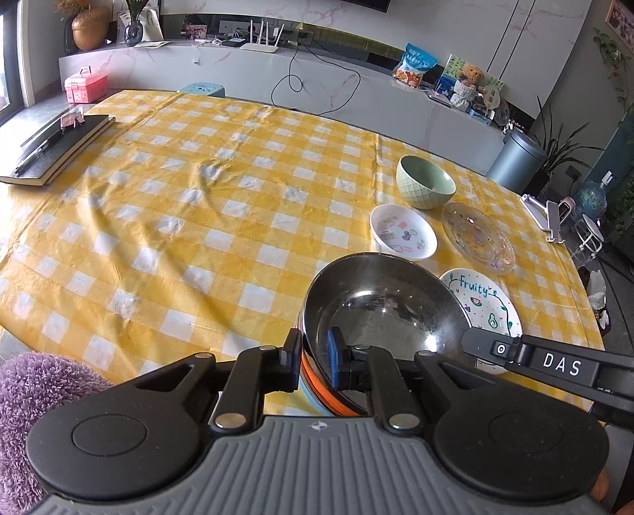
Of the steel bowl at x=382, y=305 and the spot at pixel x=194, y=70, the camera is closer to the steel bowl at x=382, y=305.
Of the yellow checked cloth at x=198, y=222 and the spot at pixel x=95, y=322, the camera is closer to the spot at pixel x=95, y=322.
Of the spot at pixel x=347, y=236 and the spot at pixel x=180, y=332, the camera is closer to the spot at pixel x=180, y=332.
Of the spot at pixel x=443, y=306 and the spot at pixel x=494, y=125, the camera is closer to the spot at pixel x=443, y=306.
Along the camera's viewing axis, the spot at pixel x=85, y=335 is 20.7 cm out.
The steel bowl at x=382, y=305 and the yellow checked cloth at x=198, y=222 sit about 23.2 cm from each other.
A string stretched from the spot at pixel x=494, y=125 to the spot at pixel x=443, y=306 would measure 180.9 cm.
